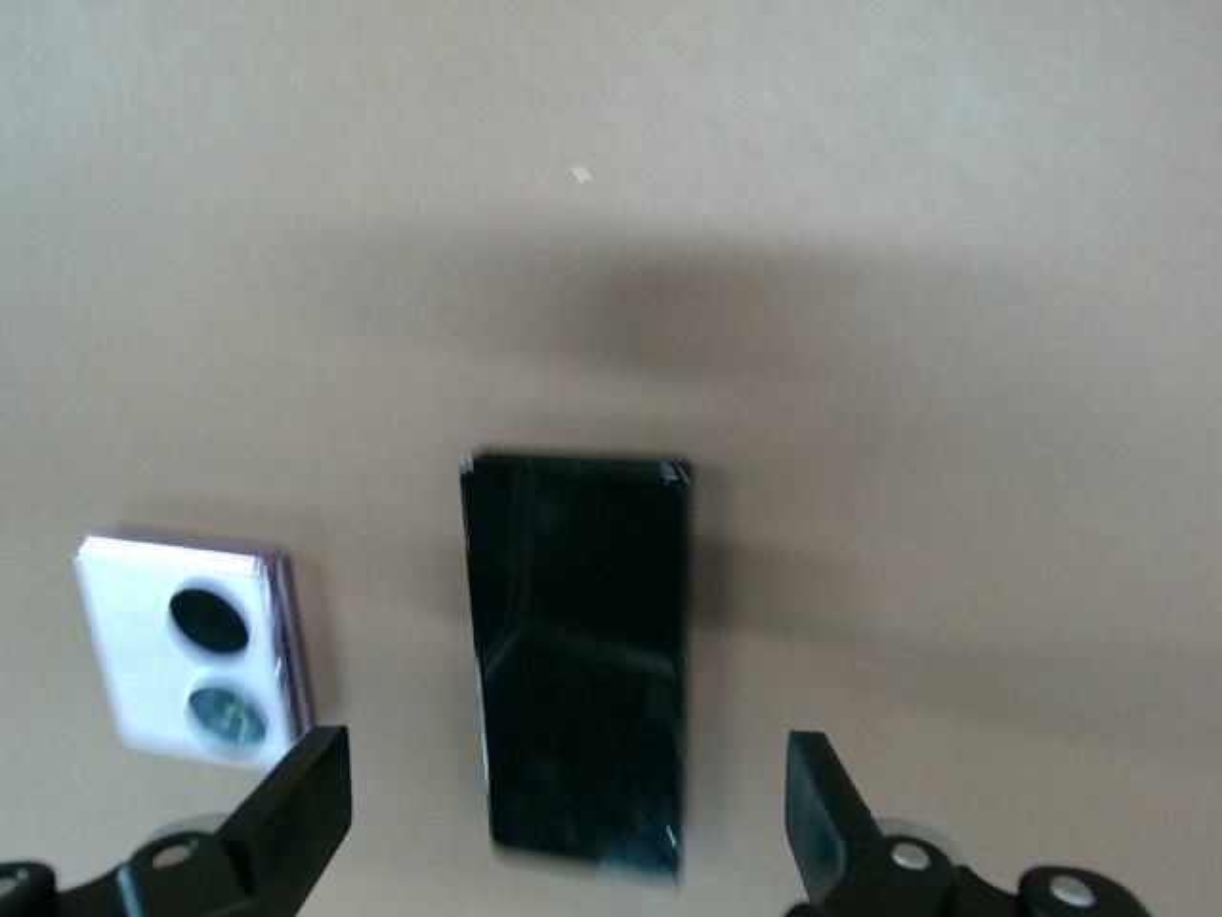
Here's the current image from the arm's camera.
will need to grip the slab at (577, 660), how wide is it
[centimetres] 6.7
